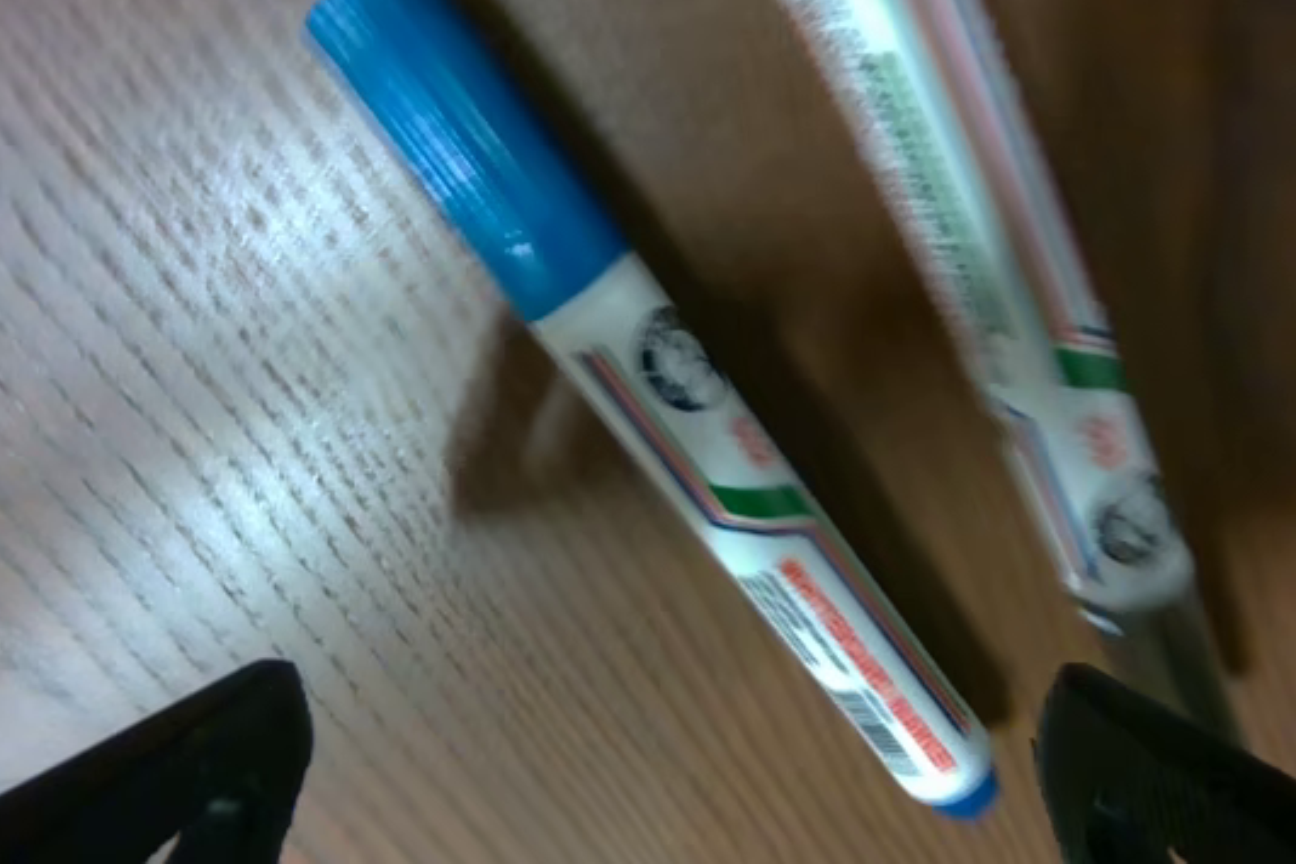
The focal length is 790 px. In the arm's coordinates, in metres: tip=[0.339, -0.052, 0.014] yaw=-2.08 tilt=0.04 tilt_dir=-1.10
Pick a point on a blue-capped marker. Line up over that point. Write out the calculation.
Blue-capped marker: at (421, 71)
Where the gripper would land: (655, 573)
Offset right in the picture ≈ -0.025 m
Offset up in the picture ≈ 0.070 m
Picture right, in the arm's axes = (cos(yaw), sin(yaw)) = (cos(-2.08), sin(-2.08)) = (-0.487, -0.873)
Picture up, in the arm's axes = (-sin(yaw), cos(yaw)) = (0.873, -0.487)
Move = offset right * picture right + offset up * picture up = -0.025 * (-0.487, -0.873) + 0.070 * (0.873, -0.487) = (0.073, -0.012) m
Target = tip + move = (0.339, -0.052) + (0.073, -0.012) = (0.412, -0.064) m
Length of the move = sqrt(0.073^2 + (-0.012)^2) = 0.074 m
Already lined up (within 0.02 m)? 0.074 >= 0.02, so no
